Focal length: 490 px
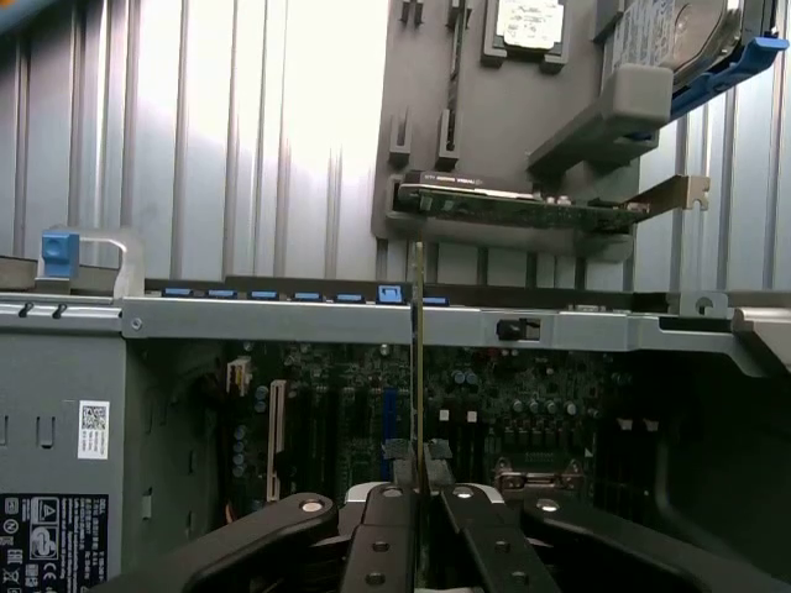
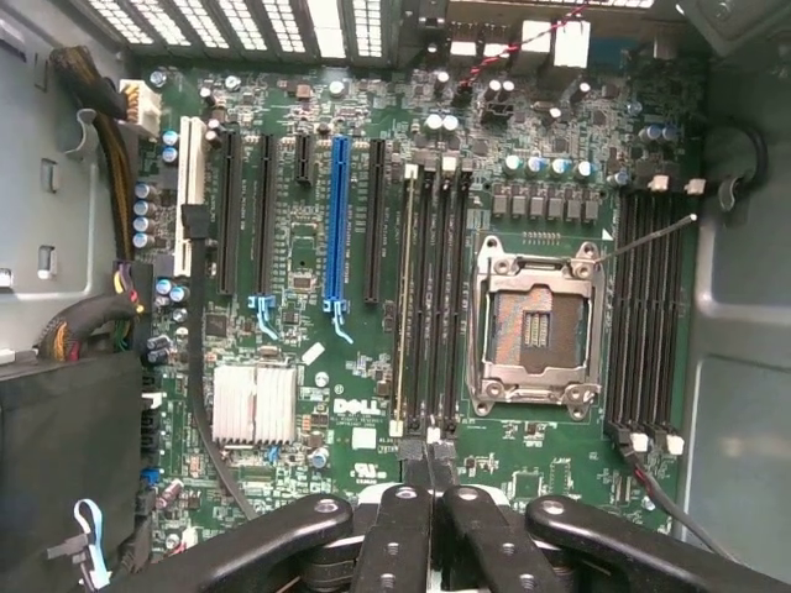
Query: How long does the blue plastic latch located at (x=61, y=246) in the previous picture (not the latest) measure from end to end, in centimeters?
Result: 2.1 centimeters
